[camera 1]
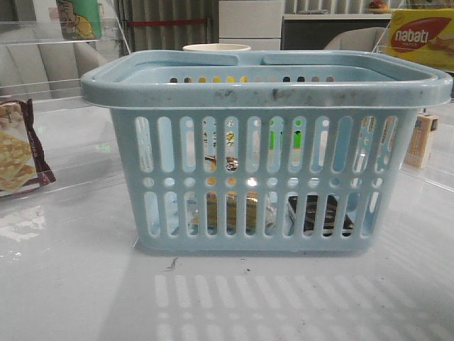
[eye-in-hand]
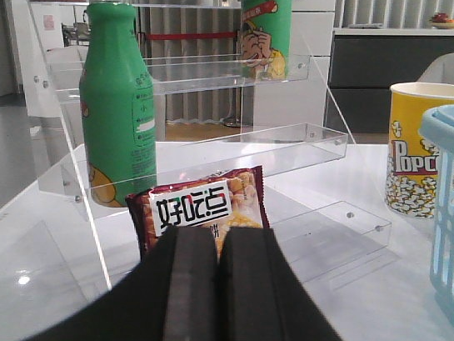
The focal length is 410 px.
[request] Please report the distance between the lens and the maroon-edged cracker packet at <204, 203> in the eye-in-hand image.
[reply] 38 cm
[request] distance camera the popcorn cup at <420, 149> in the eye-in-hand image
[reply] 55 cm
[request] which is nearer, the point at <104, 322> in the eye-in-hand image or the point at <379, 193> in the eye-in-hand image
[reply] the point at <104, 322> in the eye-in-hand image
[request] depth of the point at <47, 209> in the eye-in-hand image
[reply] 61 cm
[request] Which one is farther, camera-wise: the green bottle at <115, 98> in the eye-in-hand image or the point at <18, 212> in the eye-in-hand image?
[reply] the point at <18, 212> in the eye-in-hand image
